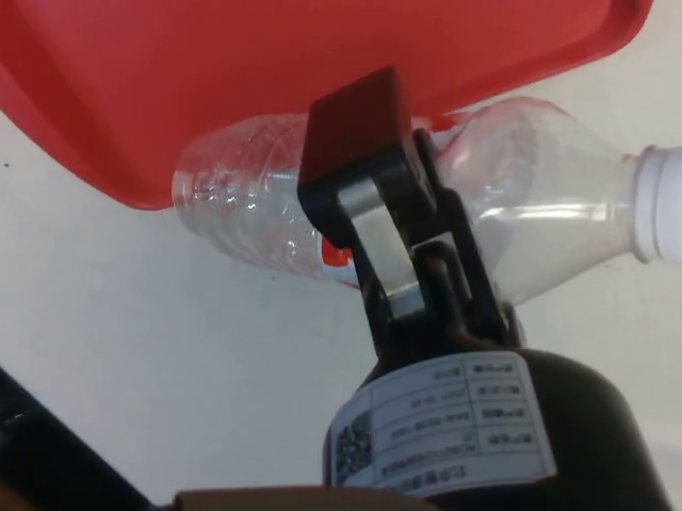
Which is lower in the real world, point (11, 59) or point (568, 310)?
Point (568, 310)
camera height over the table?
15.0 in
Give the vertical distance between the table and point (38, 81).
0.7 in
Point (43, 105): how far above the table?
0.9 in
